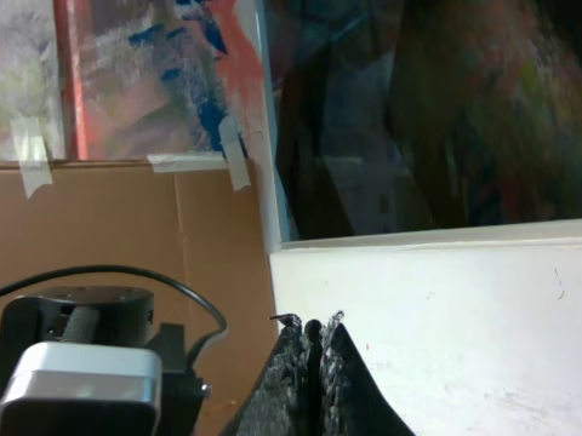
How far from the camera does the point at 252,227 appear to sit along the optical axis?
104.4 cm

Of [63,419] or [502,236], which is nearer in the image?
[63,419]

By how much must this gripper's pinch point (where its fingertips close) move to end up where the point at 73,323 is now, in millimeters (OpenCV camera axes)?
(-107, 17, 97)

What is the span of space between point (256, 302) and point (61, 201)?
501 millimetres

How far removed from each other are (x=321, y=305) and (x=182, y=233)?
0.37 metres

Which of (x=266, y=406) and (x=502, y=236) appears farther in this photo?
(x=502, y=236)

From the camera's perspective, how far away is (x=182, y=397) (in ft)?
0.44

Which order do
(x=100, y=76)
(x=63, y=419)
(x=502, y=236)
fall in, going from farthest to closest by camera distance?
(x=100, y=76) > (x=502, y=236) > (x=63, y=419)

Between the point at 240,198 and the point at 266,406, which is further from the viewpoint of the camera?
the point at 240,198

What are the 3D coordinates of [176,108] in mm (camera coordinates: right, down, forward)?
(-282, -271, 980)

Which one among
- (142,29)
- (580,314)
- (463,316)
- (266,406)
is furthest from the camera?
(142,29)

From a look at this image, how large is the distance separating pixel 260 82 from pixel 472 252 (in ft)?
2.58

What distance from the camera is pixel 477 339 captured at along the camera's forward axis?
1.800 feet

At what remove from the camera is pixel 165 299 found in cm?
91.0

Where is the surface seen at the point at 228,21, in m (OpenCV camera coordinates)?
(-0.170, -0.541, 1.079)

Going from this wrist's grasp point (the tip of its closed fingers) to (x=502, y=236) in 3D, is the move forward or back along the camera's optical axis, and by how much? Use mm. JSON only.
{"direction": "forward", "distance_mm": 423}

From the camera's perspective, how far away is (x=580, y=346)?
43.6 centimetres

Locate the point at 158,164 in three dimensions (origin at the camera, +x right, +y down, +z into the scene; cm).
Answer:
(-31.2, -12.7, 93.7)

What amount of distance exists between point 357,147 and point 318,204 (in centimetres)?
18.6

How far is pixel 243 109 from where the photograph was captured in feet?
3.52

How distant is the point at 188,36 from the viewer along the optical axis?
101.3cm

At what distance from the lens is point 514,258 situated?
0.49m

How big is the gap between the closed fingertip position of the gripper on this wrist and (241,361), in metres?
0.95

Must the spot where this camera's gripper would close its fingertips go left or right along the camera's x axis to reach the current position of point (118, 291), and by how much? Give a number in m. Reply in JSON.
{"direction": "left", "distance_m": 0.102}

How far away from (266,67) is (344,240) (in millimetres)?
595

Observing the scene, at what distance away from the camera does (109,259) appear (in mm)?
858

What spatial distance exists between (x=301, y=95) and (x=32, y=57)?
24.75 inches
